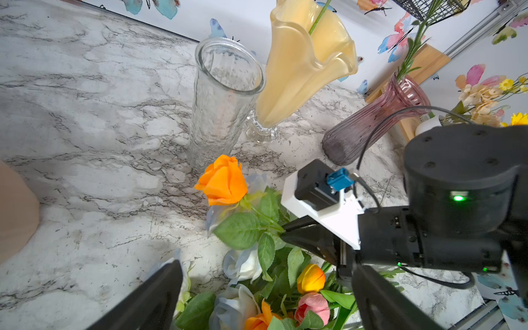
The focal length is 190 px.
[request] left or right: which way does the yellow vase seen at (x=308, y=61) go to reach the orange rose seen at (x=222, y=184)?
A) right B) left
[reply] B
[request] For the orange rose seen at (x=222, y=184), the stationary target, which direction must the purple vase seen at (x=345, y=138) be moved horizontally in the image?
A) right B) left
[reply] B
[request] Considering only the vertical axis of the image, is the orange rose seen at (x=222, y=184) down or up from the pink rose seen at (x=312, y=301)?
A) up B) down
[reply] A
[request] In camera terms, the target is the purple vase seen at (x=345, y=138): what left/right, up/down and forward/back move should the pink rose seen at (x=312, y=301) make to get there?
A) left 5.1 in / down 8.0 in / forward 8.6 in B) right 5.1 in / up 8.0 in / forward 8.6 in C) left 5.1 in / up 8.0 in / forward 8.6 in D) right 5.1 in / down 8.0 in / forward 8.6 in
[reply] B
[request] So the gripper opens to 0.73 in. Is the orange rose seen at (x=222, y=184) too wide for it?
A) Yes B) No
[reply] A
[request] Down or up: in the picture, where is the yellow vase seen at (x=308, y=61) compared with the purple vase seen at (x=345, y=138)?
A) up B) down
[reply] A
